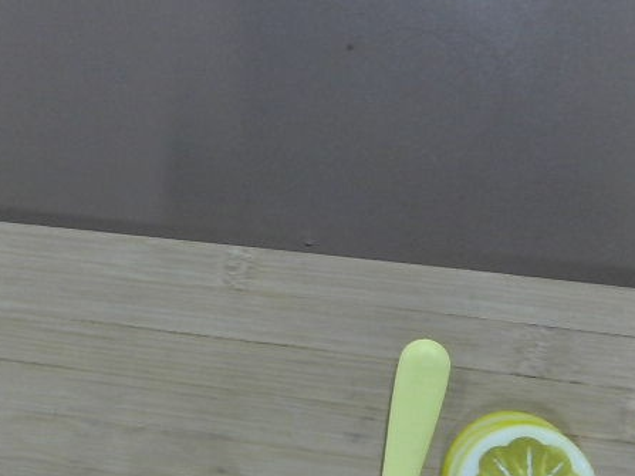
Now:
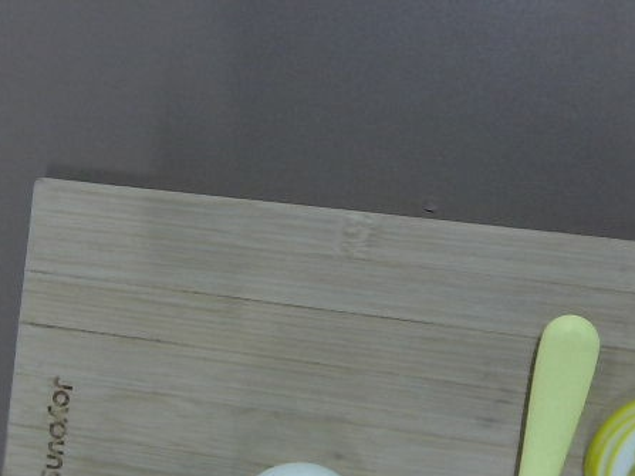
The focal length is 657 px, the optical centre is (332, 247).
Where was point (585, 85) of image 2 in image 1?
[444, 131]
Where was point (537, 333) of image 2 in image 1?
[397, 355]
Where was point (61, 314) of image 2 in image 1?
out of view
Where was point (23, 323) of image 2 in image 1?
out of view
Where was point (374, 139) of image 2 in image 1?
[257, 180]
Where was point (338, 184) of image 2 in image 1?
[225, 220]
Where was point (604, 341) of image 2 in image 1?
[456, 363]
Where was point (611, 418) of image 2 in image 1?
[462, 432]
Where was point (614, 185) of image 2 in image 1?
[470, 220]
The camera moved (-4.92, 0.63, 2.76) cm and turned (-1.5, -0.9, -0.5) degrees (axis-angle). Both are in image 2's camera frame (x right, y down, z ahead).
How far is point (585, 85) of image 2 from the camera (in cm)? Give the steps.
In image 1: (444, 131)
Lens distortion: small
Corrected for the turn = (444, 131) rotated by (1.5, 0.9, 0.5) degrees = (456, 114)
Shift in x = 456 - 585 = -129 px
Pixels from centre = 456 - 332 = 124 px
Depth = (focal length * move right - pixels from centre * move ahead) / shift = (657 * (-4.92) - 124 * 2.76) / (-129) = (-3232.44 - 342.24) / (-129) = -3574.68 / (-129) = 27.7 cm
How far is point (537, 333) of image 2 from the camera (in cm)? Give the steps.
In image 1: (397, 355)
Lens distortion: small
Corrected for the turn = (397, 355) rotated by (1.5, 0.9, 0.5) degrees = (406, 338)
Shift in x = 406 - 537 = -131 px
Pixels from centre = 406 - 332 = 74 px
Depth = (focal length * move right - pixels from centre * move ahead) / shift = (657 * (-4.92) - 74 * 2.76) / (-131) = (-3232.44 - 204.24) / (-131) = -3436.68 / (-131) = 26.2 cm
